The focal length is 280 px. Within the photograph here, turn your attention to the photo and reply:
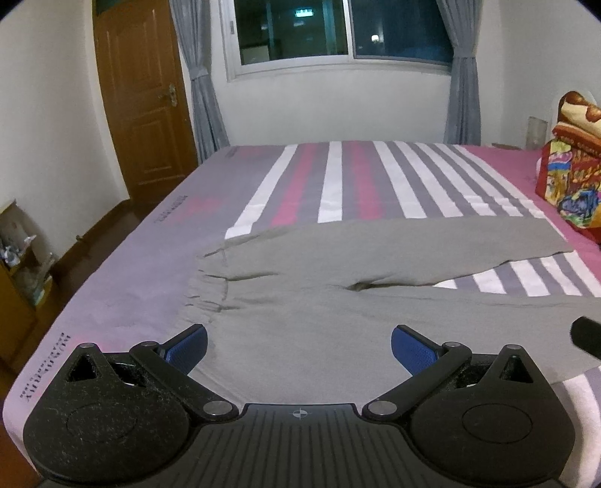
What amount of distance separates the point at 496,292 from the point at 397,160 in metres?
0.758

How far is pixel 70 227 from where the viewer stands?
1720 millimetres

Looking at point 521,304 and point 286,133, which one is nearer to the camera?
point 521,304

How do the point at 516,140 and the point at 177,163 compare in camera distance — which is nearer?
the point at 516,140

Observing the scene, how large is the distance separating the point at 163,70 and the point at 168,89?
0.184 m

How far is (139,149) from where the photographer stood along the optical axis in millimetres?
2036

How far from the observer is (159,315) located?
0.448 metres

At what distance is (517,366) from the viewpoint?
2.77 inches

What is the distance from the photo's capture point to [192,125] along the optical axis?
1905 millimetres

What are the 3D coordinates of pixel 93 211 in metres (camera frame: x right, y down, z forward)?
(-1.892, -0.442, 1.989)

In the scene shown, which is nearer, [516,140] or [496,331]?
[496,331]

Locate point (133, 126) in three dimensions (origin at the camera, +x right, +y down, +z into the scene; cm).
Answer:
(-147.0, -116.0, 190.3)

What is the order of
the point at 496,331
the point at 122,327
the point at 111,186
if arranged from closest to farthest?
the point at 496,331 → the point at 122,327 → the point at 111,186

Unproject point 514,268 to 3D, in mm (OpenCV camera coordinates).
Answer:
(431, 18, 452)

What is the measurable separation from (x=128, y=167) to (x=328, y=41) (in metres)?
2.030

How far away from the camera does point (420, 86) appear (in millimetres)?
1622

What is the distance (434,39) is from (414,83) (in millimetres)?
447

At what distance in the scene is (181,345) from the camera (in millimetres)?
104

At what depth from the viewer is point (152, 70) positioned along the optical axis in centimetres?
161.9

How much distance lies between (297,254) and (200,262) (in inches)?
8.13

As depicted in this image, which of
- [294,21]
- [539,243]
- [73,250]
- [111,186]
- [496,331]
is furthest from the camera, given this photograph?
[111,186]

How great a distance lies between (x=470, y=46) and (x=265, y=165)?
177.4cm

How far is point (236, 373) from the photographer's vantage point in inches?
13.79
